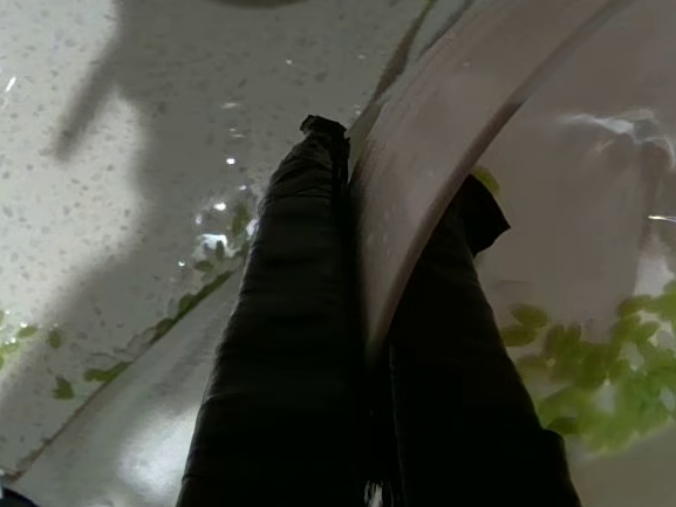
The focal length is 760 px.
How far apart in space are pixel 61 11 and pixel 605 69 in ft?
0.598

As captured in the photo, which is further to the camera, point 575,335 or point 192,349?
point 192,349

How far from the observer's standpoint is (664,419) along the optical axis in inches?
6.31

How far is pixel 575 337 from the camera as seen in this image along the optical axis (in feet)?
0.534

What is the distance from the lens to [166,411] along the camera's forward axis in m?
0.320

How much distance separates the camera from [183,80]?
27.1 centimetres

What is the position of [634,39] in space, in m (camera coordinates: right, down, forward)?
(0.053, -0.039, 0.140)

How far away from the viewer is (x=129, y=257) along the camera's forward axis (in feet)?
0.956

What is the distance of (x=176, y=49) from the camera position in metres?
0.266

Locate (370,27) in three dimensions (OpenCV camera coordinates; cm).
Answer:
(1.2, -8.6, 28.8)

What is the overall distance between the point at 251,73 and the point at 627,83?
16.2cm

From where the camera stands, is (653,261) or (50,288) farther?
(50,288)

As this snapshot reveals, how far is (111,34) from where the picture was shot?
0.256 metres

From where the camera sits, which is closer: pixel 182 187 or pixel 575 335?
pixel 575 335

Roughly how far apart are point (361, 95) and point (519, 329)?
15.8cm

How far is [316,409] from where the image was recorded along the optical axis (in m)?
0.082

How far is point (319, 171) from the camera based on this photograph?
12.4cm

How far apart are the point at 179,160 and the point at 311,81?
0.058 meters

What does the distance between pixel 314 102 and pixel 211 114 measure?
40mm

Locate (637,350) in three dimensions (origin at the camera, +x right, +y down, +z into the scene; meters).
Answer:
(0.061, 0.020, 0.162)

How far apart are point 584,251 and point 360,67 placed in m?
0.156
